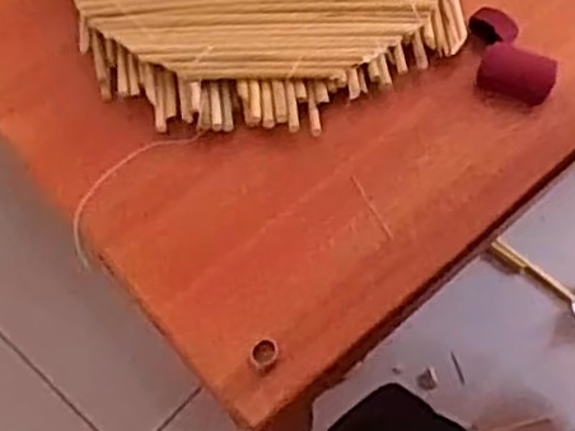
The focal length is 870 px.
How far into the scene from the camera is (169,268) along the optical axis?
63.4 centimetres

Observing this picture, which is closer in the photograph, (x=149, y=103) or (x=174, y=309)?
(x=174, y=309)

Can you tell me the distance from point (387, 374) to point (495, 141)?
0.273 metres

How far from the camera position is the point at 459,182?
2.165 ft

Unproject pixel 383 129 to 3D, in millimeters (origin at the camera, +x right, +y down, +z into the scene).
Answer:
(78, -70, 695)

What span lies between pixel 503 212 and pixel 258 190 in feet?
0.610

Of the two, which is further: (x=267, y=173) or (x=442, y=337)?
(x=442, y=337)

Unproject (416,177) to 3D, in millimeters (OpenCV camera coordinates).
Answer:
(100, -30, 668)

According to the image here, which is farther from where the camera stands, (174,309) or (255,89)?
(255,89)

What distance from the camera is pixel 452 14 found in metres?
0.730

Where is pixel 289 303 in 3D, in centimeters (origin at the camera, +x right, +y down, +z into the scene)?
(0.1, 6.2, 62.5)

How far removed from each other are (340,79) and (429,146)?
0.090 m

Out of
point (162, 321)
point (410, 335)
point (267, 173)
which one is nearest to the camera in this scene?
point (162, 321)

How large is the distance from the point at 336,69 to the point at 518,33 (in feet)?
0.544

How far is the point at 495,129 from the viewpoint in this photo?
0.679 metres

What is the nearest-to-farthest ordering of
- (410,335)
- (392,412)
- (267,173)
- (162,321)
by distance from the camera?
(392,412)
(162,321)
(267,173)
(410,335)

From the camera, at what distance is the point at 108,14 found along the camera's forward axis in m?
0.735

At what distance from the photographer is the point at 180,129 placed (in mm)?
693

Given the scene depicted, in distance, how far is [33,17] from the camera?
0.854 metres

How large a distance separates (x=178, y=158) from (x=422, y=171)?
19.2 centimetres

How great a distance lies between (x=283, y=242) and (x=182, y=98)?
0.147 meters

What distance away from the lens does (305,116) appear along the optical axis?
2.268 ft

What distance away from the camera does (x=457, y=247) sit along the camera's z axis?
0.636m
